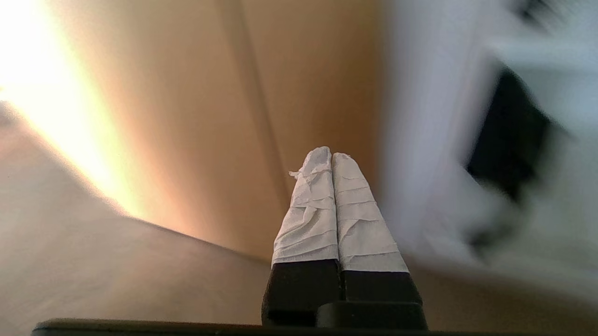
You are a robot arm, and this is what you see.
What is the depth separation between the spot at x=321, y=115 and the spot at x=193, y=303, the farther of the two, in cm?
38.6 cm
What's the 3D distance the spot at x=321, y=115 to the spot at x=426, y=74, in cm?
15.7 cm
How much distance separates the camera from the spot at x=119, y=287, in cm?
85.1 cm
